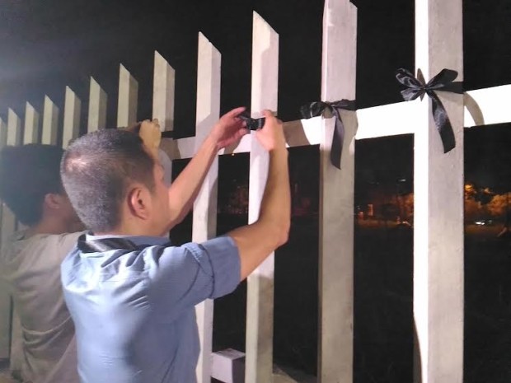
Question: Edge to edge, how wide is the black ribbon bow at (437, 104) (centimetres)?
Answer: 11.0 cm

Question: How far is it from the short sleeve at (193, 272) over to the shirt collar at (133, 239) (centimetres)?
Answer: 17.8 cm

